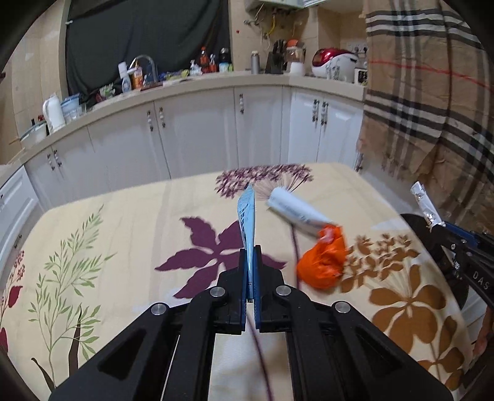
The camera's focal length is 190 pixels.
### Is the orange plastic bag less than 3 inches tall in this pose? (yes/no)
yes

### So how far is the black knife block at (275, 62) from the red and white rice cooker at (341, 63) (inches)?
23 inches

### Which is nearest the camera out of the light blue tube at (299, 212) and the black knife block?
the light blue tube

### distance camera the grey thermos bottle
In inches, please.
47 inches

